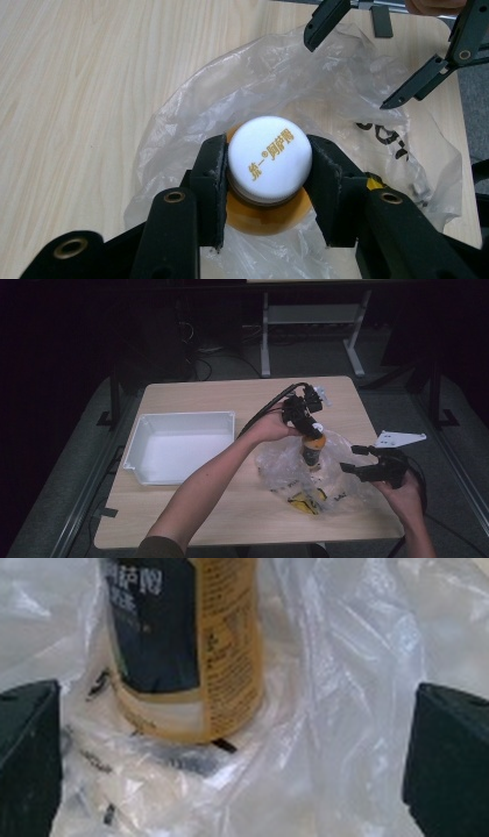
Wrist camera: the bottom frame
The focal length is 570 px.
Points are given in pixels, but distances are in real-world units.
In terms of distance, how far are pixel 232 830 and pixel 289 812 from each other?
20 millimetres

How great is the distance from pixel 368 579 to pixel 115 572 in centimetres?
8.2

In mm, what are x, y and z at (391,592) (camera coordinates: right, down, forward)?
(46, -33, 186)

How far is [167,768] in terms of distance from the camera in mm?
207

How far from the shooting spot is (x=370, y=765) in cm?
18.0

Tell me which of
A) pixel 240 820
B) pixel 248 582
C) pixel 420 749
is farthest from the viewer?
pixel 240 820

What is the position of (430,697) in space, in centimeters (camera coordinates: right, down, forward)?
(2.9, 0.0, 9.4)

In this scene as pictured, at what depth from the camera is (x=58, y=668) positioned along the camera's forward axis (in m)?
0.22

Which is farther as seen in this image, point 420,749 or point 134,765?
point 134,765

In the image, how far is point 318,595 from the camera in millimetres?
188

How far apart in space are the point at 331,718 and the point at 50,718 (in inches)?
4.38

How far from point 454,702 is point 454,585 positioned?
0.12m

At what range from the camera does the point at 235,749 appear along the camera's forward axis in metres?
0.21

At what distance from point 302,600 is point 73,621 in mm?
96

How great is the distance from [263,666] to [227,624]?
0.05 meters

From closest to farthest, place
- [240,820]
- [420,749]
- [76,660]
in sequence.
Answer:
[420,749], [240,820], [76,660]

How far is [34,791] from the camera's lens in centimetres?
8.4

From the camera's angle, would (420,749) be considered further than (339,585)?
No

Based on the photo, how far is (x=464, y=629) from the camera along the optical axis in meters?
0.20

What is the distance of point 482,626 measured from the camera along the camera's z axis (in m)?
0.20

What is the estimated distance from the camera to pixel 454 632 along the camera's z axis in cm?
20.2

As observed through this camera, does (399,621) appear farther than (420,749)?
Yes

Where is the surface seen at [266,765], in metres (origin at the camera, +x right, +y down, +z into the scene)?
(0.007, 0.024, 0.205)
